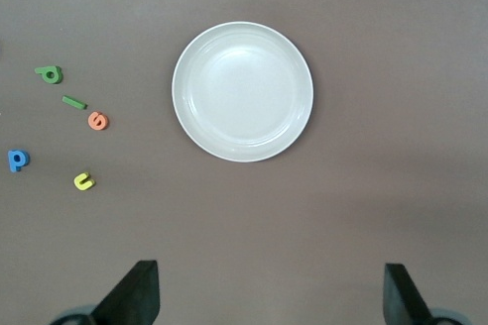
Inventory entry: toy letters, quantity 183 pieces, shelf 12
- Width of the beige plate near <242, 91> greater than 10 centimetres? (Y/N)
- Y
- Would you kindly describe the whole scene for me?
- A plain white plate sits on a brownish-grey surface, with a few small, colourful letter-shaped pieces scattered to its left. Two dark gripper fingers reach in from the bottom edge of the view.
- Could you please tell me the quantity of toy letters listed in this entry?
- 183 pieces
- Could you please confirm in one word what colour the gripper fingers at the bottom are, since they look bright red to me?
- Black
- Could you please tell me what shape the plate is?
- Round, like a circle
